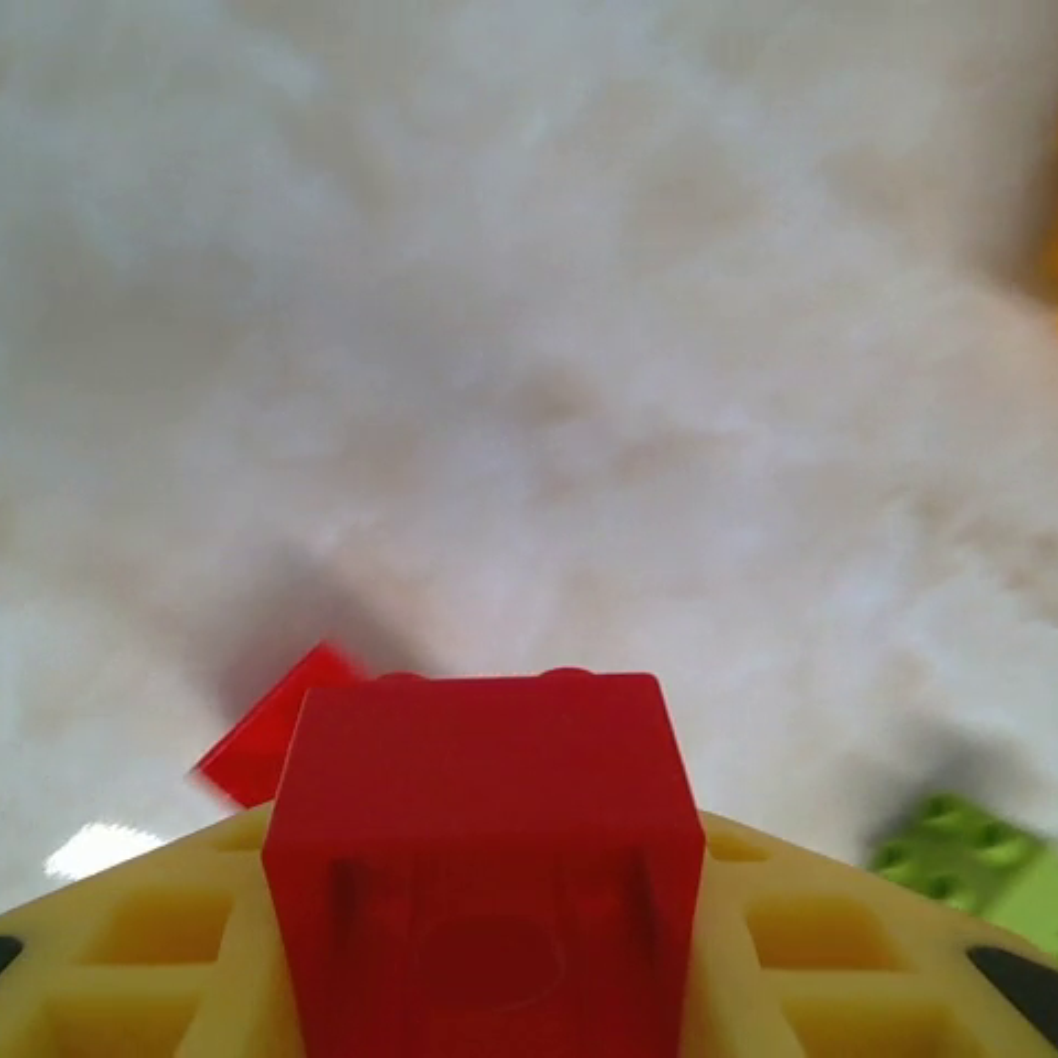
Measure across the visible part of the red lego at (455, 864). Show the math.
Actual size ≈ 3.3 cm
Opposite edges: (263, 864), (702, 864)
Size in pixels = 702 - 263 = 439 px
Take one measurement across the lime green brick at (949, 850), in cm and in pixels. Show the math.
Actual size ≈ 2.5 cm
Opposite edges: (906, 828), (1009, 883)
Size in pixels = √((1009 - 906)² + (883 - 828)²) = 117 px
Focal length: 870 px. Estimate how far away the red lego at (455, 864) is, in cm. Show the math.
Distance = focal length × actual size / size in pixels = 870 × 3.3 / 439 = 6.5 cm
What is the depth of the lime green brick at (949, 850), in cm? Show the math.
Distance = focal length × actual size / size in pixels = 870 × 2.5 / 117 = 18.6 cm
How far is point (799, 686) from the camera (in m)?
0.198
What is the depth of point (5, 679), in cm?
16.0
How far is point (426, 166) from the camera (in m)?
0.170
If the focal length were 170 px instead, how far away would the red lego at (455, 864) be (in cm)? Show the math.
Distance = focal length × actual size / size in pixels = 170 × 3.3 / 439 = 1.3 cm
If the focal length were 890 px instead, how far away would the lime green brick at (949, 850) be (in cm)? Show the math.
Distance = focal length × actual size / size in pixels = 890 × 2.5 / 117 = 19.0 cm
